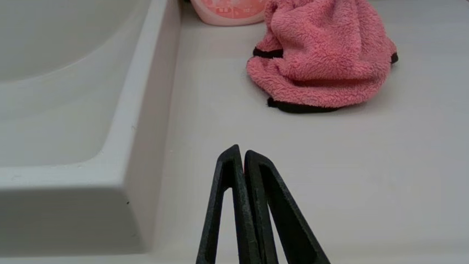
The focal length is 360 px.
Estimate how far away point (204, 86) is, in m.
0.33
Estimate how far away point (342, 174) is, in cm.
25.2
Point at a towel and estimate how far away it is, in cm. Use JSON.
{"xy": [321, 46], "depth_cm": 28.3}
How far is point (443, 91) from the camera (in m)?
0.32
